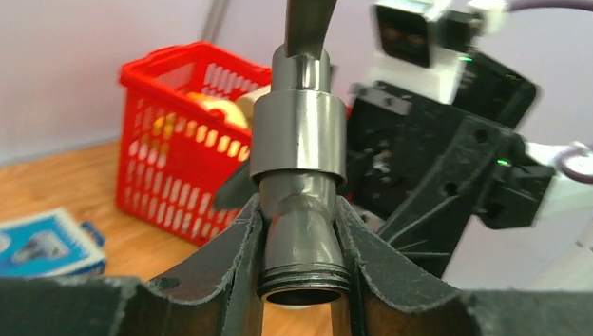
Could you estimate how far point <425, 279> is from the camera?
Depth: 8.0 centimetres.
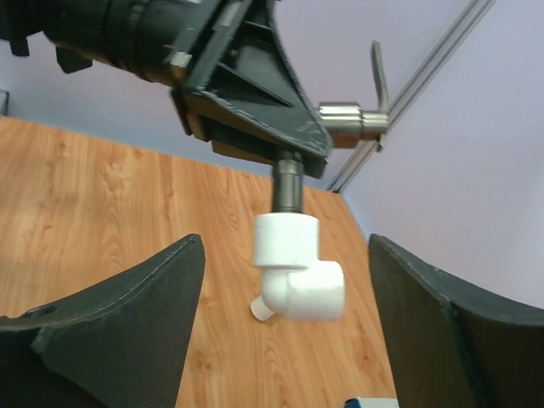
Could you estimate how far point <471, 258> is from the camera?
Depth: 64.8 centimetres.
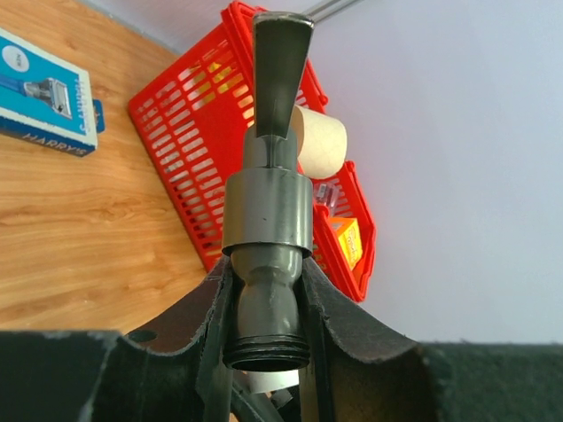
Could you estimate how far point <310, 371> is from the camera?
Depth: 9.6 centimetres.
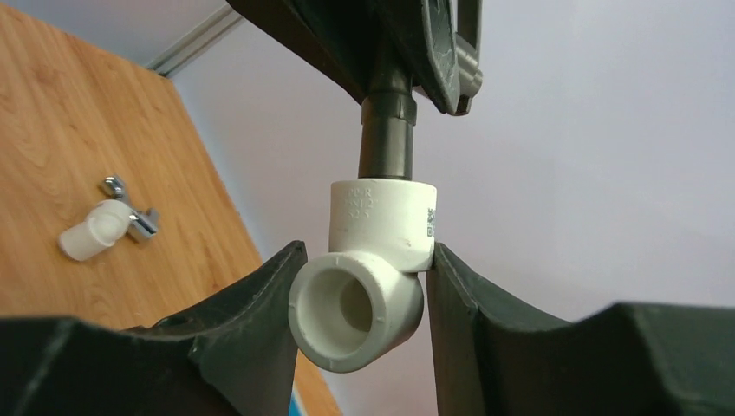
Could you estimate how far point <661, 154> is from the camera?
Depth: 57.8 centimetres.
